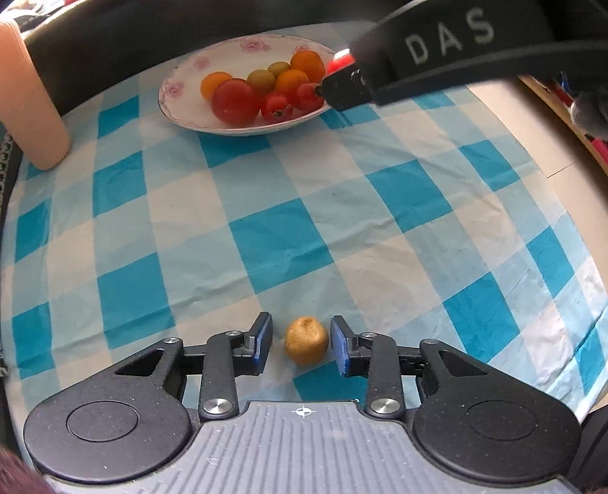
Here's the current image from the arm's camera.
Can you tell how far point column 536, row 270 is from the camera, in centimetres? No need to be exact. 19
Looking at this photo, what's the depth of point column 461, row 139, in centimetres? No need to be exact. 24
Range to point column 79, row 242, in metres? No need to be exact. 0.18
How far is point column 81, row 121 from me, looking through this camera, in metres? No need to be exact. 0.25
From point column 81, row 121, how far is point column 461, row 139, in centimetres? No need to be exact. 45
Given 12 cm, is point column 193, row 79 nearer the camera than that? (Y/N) N.
